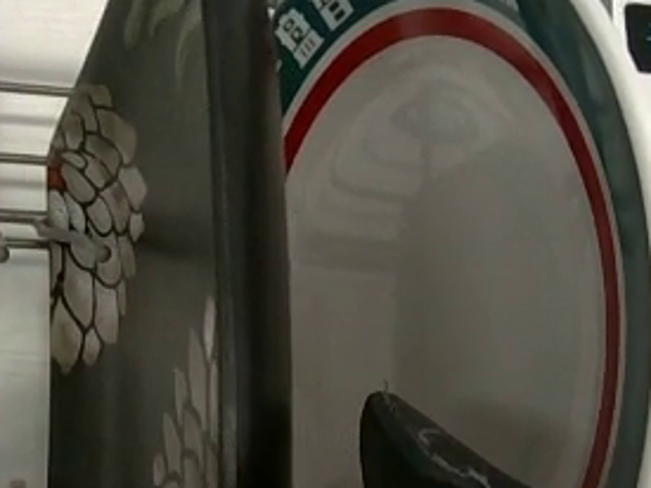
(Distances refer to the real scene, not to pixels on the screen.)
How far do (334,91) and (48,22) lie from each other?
152 millimetres

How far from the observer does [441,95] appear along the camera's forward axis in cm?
21.9

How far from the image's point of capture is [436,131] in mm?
222

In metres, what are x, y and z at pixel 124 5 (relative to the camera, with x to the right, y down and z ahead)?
(-0.042, -0.049, 0.193)

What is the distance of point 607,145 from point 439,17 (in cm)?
6.7

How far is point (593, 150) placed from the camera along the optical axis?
0.542 ft

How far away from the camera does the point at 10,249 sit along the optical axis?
33.4 cm

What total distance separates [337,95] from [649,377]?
138mm

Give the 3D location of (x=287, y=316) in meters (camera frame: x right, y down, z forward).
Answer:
(-0.005, 0.010, 0.125)

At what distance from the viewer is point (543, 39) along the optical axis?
0.179 metres

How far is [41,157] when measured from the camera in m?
0.338

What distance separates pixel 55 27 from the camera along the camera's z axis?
0.357 m

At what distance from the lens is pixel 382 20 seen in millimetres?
235

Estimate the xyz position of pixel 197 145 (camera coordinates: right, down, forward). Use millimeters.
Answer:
(-19, -14, 133)

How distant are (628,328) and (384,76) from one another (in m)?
0.109

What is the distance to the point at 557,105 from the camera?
177 mm
